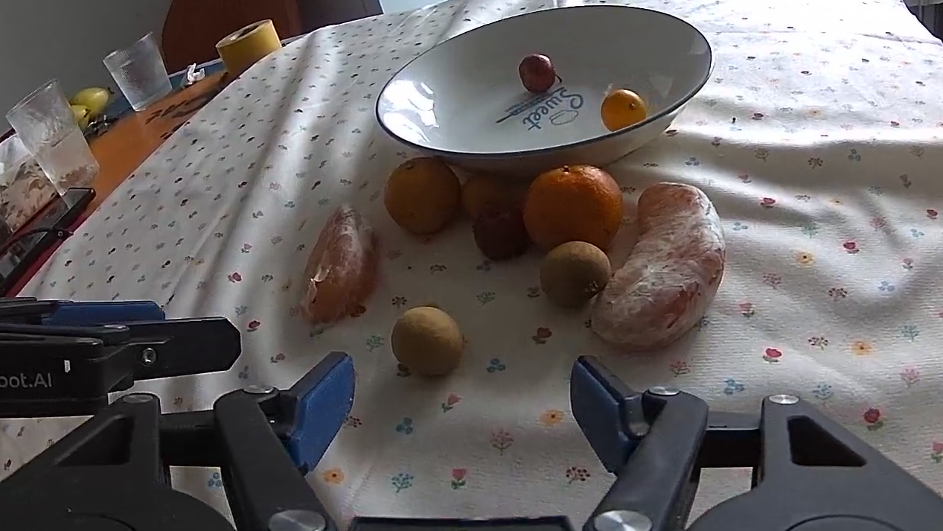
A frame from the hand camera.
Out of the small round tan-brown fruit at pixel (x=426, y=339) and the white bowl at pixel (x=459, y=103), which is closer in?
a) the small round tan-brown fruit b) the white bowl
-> a) the small round tan-brown fruit
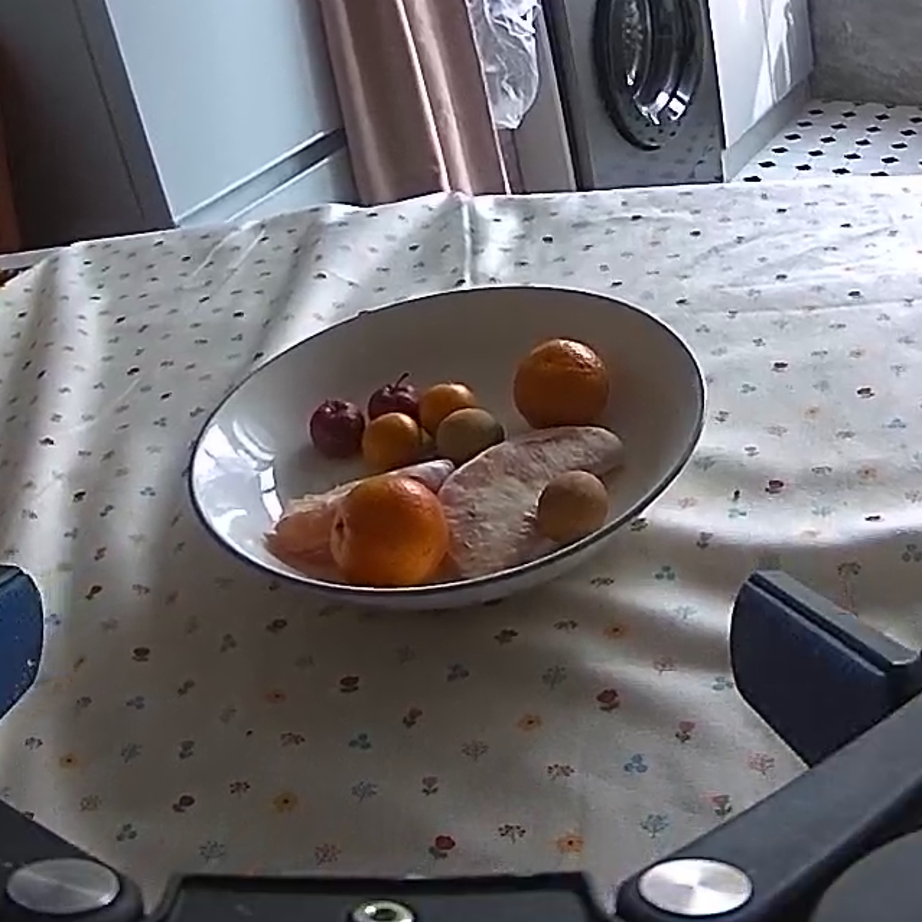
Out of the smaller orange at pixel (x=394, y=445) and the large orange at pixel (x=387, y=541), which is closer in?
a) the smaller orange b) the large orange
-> b) the large orange
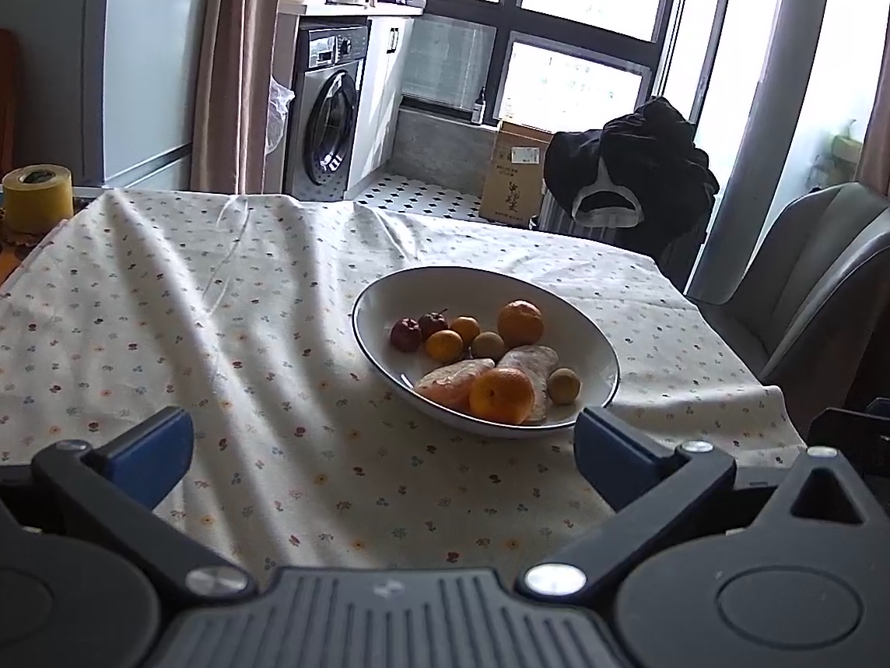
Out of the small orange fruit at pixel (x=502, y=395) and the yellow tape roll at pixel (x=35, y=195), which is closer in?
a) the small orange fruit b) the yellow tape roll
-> a) the small orange fruit
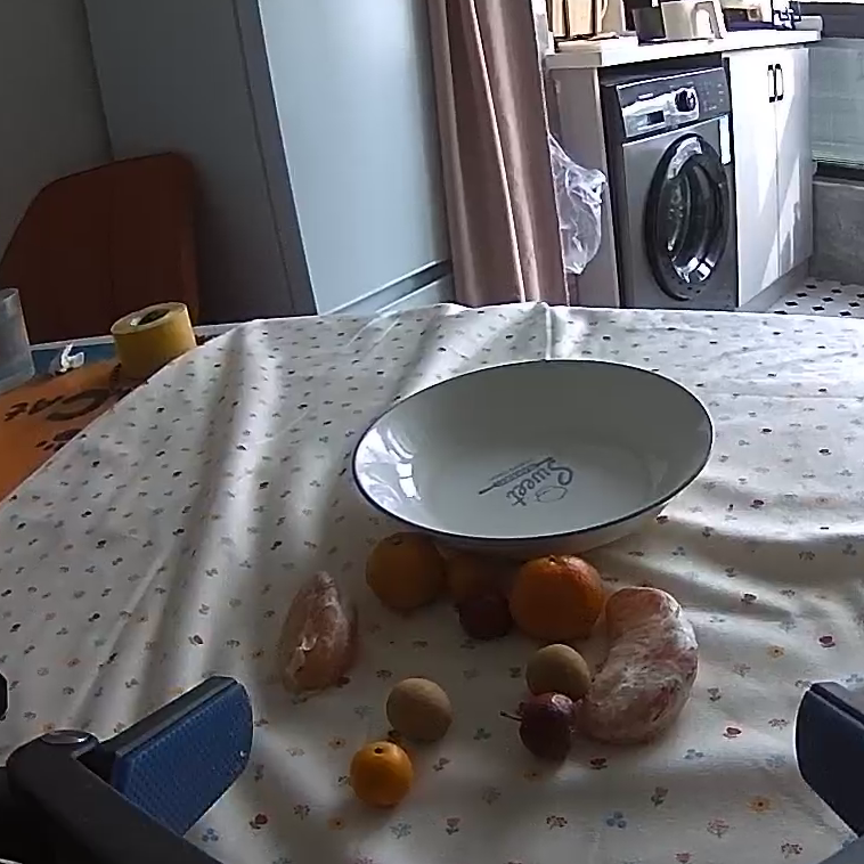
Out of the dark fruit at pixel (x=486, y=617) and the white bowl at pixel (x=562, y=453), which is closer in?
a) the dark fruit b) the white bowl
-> a) the dark fruit
